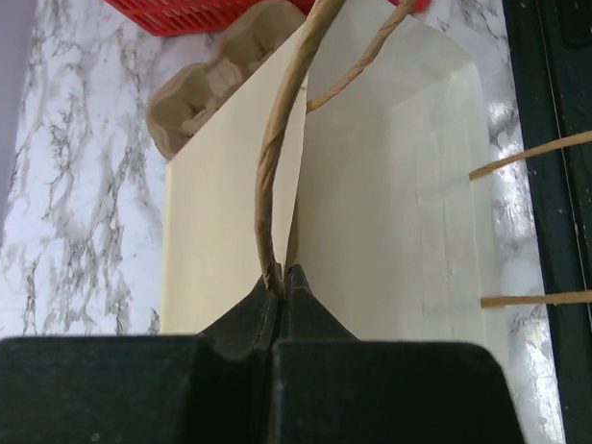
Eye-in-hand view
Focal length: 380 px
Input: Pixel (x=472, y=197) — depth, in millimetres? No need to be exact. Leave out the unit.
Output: 344
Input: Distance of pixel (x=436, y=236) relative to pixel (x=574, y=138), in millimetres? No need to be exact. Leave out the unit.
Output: 162
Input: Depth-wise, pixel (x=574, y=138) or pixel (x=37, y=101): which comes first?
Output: pixel (x=574, y=138)
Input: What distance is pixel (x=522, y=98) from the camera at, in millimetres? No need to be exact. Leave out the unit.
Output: 372
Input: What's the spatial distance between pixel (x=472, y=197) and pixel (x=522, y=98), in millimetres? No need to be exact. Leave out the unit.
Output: 123
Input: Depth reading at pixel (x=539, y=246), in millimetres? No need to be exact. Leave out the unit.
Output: 342
